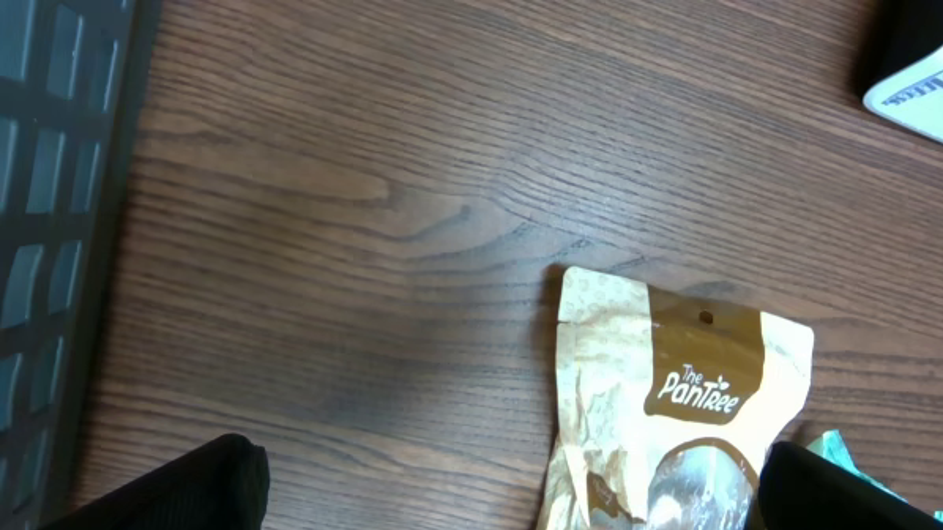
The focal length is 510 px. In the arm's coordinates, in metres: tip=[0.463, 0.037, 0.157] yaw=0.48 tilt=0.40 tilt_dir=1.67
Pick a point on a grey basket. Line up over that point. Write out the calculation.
Grey basket: pixel (74, 41)
Spot straight below the gripper: (454, 324)
Offset right in the picture ≈ -0.122 m
Offset up in the picture ≈ 0.103 m
Picture right, in the arm's axes = (cos(yaw), sin(yaw)) = (cos(0.48), sin(0.48)) = (0.887, 0.462)
Picture up, in the arm's axes = (-sin(yaw), cos(yaw)) = (-0.462, 0.887)
Move = offset right * picture right + offset up * picture up = -0.122 * (0.887, 0.462) + 0.103 * (-0.462, 0.887) = (-0.156, 0.035) m
Target = tip + move = (0.463, 0.037) + (-0.156, 0.035) = (0.307, 0.072) m
Distance to move = sqrt((-0.156)^2 + 0.035^2) = 0.160 m
Lined up to begin with (within 0.02 m)? 0.160 >= 0.02, so no
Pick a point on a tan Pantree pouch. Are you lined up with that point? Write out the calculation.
Tan Pantree pouch: pixel (685, 368)
Spot straight below the gripper: (454, 324)
Offset right in the picture ≈ 0.104 m
Offset up in the picture ≈ -0.016 m
Picture right, in the arm's axes = (cos(yaw), sin(yaw)) = (cos(0.48), sin(0.48)) = (0.887, 0.462)
Picture up, in the arm's axes = (-sin(yaw), cos(yaw)) = (-0.462, 0.887)
Move = offset right * picture right + offset up * picture up = 0.104 * (0.887, 0.462) + (-0.016) * (-0.462, 0.887) = (0.100, 0.034) m
Target = tip + move = (0.463, 0.037) + (0.100, 0.034) = (0.563, 0.071) m
Distance to move = sqrt(0.100^2 + 0.034^2) = 0.106 m
Lined up (within 0.02 m)? 0.106 >= 0.02, so no
